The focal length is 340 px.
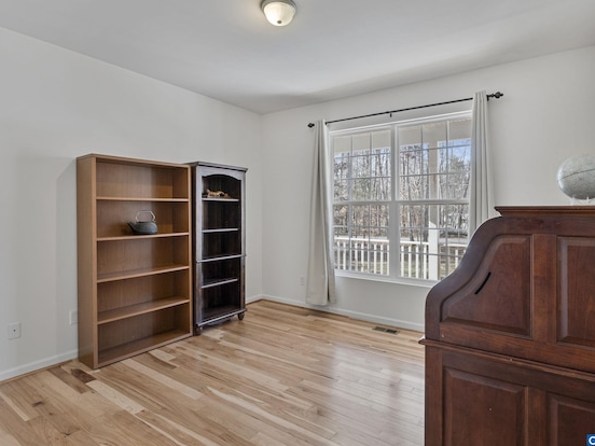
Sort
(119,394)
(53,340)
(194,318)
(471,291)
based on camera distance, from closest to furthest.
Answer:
1. (471,291)
2. (119,394)
3. (53,340)
4. (194,318)

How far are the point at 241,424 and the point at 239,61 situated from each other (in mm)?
2984

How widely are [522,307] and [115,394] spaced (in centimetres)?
253

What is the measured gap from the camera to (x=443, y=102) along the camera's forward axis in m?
3.66

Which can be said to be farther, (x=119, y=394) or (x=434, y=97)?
(x=434, y=97)

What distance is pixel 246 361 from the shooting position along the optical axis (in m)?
2.97

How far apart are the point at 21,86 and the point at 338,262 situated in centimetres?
369

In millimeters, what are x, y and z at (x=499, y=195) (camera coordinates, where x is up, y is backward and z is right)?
(264, -3413, 1930)

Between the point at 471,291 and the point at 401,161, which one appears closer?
the point at 471,291

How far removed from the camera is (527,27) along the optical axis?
8.92 feet

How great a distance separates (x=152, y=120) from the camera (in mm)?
3602

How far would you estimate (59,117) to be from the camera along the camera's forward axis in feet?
9.42

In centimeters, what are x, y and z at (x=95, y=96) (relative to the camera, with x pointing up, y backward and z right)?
(118, -311, -189)

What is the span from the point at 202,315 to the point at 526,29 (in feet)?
12.7

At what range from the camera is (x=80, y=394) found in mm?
2357

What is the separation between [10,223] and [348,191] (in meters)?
3.45

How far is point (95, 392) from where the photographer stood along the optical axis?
2391 mm

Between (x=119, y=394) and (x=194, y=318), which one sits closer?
(x=119, y=394)

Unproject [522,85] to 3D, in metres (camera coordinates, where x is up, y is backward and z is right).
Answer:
(1.27, -3.30, 2.07)

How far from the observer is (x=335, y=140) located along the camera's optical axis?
4.49m

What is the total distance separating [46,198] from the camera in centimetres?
278

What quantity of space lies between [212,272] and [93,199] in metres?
1.75

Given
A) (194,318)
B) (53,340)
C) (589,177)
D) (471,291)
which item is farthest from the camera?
(194,318)
